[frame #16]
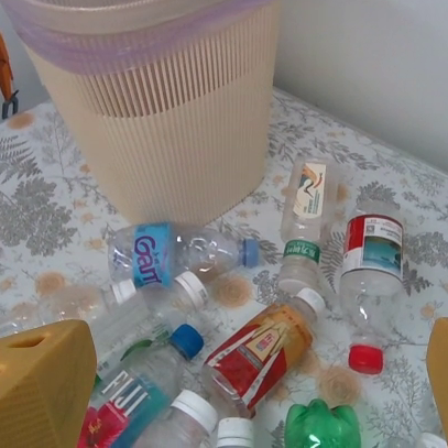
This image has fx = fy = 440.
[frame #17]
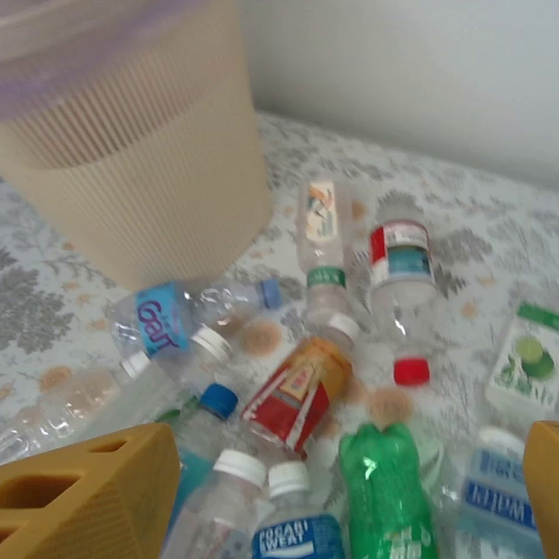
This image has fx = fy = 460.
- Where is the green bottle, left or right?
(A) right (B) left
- (A)
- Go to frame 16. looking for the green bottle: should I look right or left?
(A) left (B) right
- (B)
